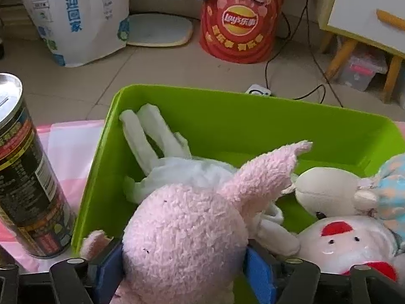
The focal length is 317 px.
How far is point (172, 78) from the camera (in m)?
0.879
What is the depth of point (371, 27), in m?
0.688
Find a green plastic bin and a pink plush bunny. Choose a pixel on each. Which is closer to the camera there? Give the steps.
Green plastic bin: at (230, 125), depth ≈ 25.9 cm
Pink plush bunny: at (188, 227), depth ≈ 12.7 cm
Compare the depths: 12.7 < 25.9
Answer: pink plush bunny
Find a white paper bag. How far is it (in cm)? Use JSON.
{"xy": [86, 8], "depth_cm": 77.4}
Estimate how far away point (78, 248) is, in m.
0.158
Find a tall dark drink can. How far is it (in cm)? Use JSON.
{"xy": [6, 164], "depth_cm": 14.1}
